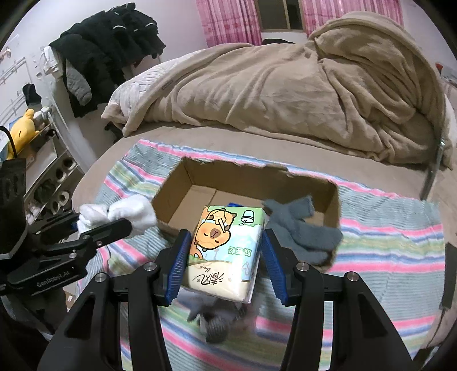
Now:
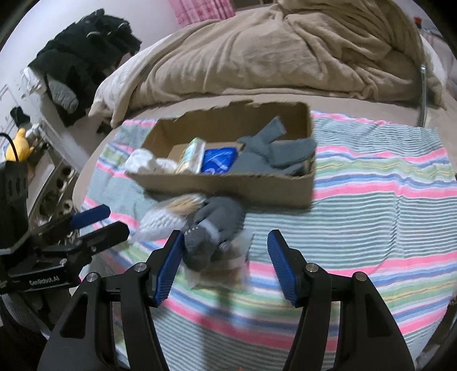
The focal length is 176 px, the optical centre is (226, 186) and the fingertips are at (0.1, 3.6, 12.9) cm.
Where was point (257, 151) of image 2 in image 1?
[284, 224]
